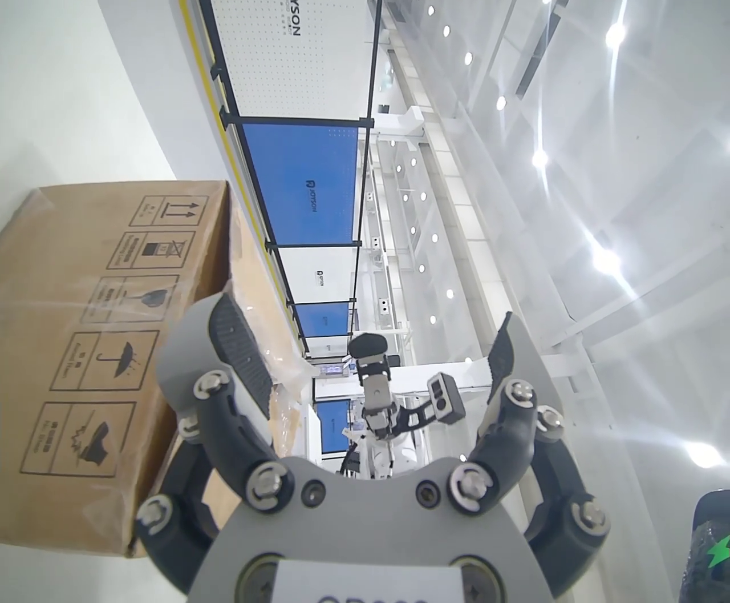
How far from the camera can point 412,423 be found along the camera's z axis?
44.5 cm

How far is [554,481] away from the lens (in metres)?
0.07

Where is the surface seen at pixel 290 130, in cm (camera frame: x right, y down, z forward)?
(-68.3, -142.9, 222.8)

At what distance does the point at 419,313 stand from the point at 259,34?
6.79m

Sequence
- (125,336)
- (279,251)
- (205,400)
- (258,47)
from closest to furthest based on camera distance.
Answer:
(205,400), (125,336), (258,47), (279,251)

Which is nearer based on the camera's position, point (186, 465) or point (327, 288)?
point (186, 465)

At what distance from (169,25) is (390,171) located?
26.493 ft

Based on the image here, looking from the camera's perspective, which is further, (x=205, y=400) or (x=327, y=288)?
(x=327, y=288)

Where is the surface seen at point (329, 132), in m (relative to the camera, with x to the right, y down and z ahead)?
(-0.361, -1.438, 2.284)

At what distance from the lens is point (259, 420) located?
89mm

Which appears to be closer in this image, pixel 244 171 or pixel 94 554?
pixel 94 554

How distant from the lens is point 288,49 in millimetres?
1749

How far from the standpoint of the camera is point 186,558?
61 millimetres

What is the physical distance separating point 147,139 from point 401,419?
53.9 centimetres

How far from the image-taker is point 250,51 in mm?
1725

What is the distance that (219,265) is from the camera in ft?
0.65

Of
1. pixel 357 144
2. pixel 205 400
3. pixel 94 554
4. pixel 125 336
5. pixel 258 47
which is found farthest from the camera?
pixel 357 144

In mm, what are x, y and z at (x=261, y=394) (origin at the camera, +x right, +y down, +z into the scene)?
(-42, 36, 103)

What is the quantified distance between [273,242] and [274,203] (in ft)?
1.98

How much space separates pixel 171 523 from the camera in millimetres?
63

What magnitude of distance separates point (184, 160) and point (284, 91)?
38.22 inches

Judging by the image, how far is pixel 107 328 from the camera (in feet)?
0.47

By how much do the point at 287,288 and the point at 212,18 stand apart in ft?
10.26
